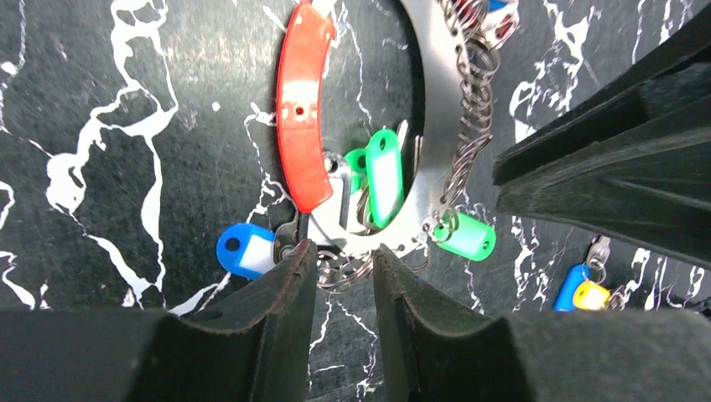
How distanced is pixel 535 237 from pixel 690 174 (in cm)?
13.2

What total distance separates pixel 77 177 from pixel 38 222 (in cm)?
2.0

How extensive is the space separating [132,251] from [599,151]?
16.7cm

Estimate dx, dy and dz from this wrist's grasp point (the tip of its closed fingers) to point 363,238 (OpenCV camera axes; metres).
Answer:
(0.009, -0.002, 0.017)

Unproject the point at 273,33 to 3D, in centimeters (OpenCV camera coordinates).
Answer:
(-2.9, -6.7, 14.1)

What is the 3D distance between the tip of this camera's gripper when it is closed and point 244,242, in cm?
4.1

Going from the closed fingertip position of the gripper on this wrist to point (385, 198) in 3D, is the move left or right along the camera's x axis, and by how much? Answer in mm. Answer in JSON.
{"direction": "right", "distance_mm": 19}

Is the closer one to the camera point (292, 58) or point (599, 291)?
point (292, 58)

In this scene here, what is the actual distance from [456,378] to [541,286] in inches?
9.41

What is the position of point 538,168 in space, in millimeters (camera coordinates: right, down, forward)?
(67, -13, 128)

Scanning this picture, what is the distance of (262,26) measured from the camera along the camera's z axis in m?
0.139

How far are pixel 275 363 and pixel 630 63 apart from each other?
0.287 metres

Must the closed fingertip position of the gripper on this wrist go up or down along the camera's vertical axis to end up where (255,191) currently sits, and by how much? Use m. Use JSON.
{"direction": "up", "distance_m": 0.023}

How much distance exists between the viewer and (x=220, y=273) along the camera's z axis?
0.154m

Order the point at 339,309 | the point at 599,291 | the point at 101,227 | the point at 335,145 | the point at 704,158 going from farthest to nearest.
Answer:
the point at 599,291 → the point at 339,309 → the point at 335,145 → the point at 101,227 → the point at 704,158

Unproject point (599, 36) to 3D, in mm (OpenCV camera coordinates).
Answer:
(152, -102, 217)

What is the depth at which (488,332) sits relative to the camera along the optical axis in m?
0.036

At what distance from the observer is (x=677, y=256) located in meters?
0.121

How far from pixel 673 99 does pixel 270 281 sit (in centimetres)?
12.9

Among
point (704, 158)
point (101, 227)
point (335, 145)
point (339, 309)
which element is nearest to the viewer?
point (704, 158)

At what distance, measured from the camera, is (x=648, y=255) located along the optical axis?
302 mm

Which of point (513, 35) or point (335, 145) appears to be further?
point (513, 35)

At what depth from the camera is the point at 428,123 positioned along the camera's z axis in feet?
0.571

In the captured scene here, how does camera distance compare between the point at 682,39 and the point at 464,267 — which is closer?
the point at 682,39

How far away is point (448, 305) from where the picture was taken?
0.265ft

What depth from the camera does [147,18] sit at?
123 millimetres

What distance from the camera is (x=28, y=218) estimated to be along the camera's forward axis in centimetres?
12.2
